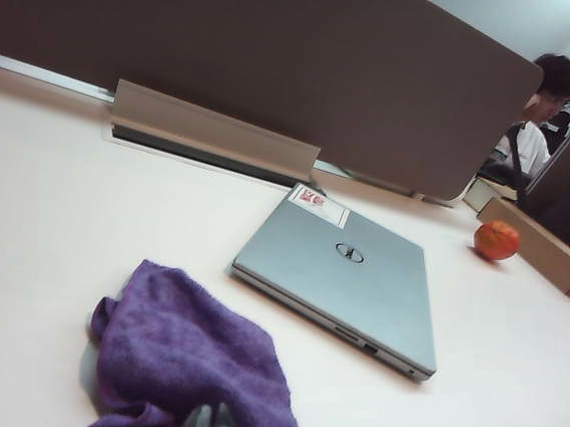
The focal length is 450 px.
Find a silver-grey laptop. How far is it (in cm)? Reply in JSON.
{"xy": [319, 256], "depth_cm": 54.6}
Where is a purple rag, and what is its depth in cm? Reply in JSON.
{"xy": [178, 352], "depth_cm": 30.6}
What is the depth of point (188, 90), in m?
0.746
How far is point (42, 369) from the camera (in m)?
0.293
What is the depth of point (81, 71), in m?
0.690
